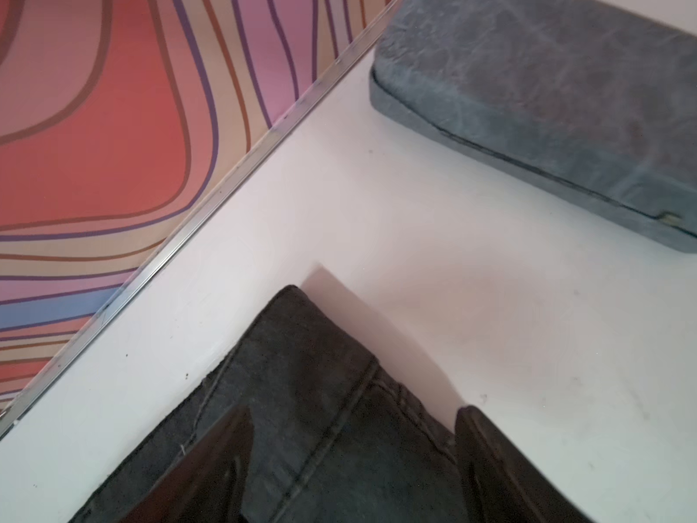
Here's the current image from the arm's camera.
Q: Determine the lateral and vertical displacement of the end effector required to align it with the grey block in the tool frame. A rough figure will do. Spell it out.
A: Right: four inches, up: three inches.
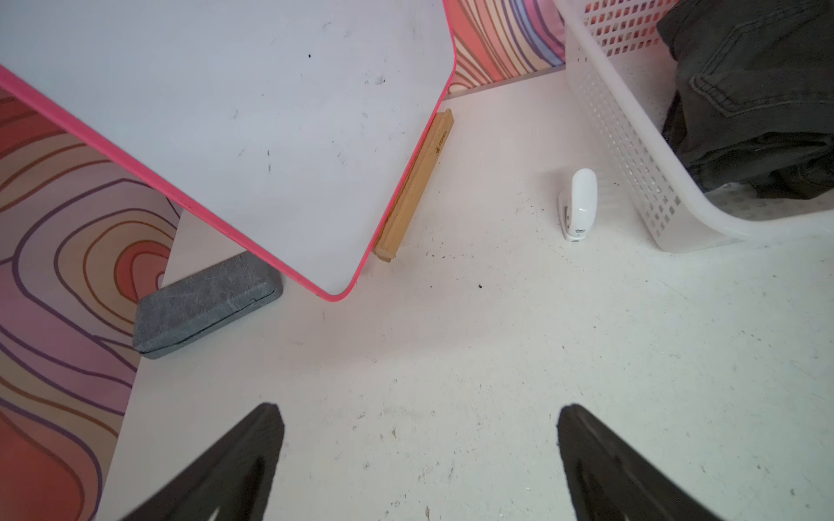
Q: Determine the lateral and vertical displacement of the end effector required to align it with the cloth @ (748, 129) in the tool frame. A rough figure will do. Spell it out.
A: Right: eleven inches, up: three inches.
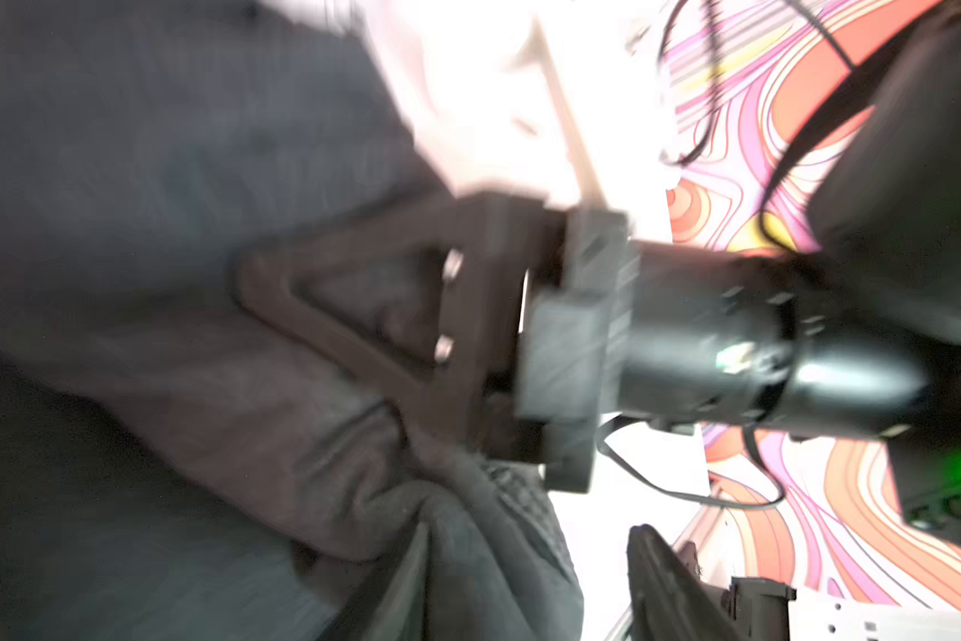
Q: Determine the lateral and vertical displacement of the end effector required to align it with the cloth @ (189, 125) in the tool frame. A rough figure will do. Spell it out.
A: Left: three inches, up: three inches.
